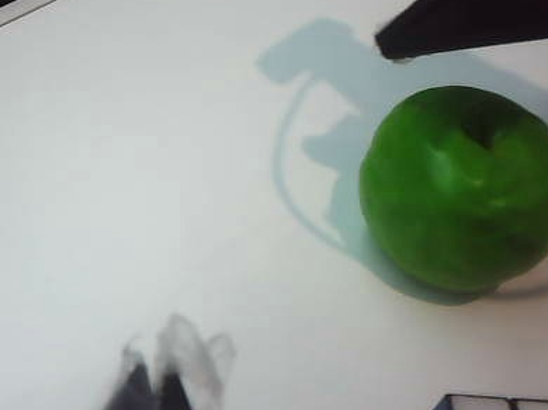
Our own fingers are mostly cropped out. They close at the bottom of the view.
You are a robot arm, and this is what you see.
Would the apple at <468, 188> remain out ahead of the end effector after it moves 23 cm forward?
no

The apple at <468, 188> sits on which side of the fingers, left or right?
right

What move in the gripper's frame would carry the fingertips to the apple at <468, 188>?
right: 9.8 cm; down: 4.6 cm; forward: 12.5 cm

